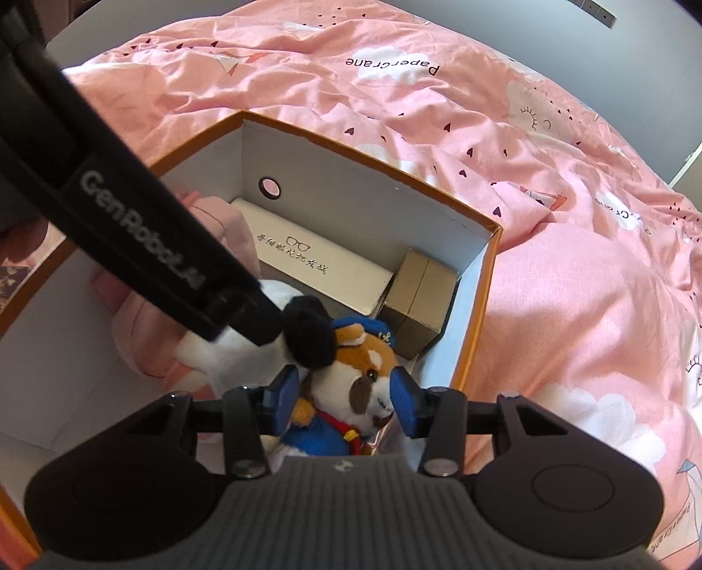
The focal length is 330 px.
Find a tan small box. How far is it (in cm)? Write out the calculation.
Position in the image: (417, 301)
Endpoints: (387, 294), (445, 320)
Size in the image = sqrt((445 - 387)^2 + (320 - 294)^2) = 64 px
True size: about 4.4 cm
Depth = focal length * true size / size in the image = 330 * 4.4 / 64 = 22.7 cm
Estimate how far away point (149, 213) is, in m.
0.053
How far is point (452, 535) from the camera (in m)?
0.038
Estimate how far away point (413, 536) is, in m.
0.038
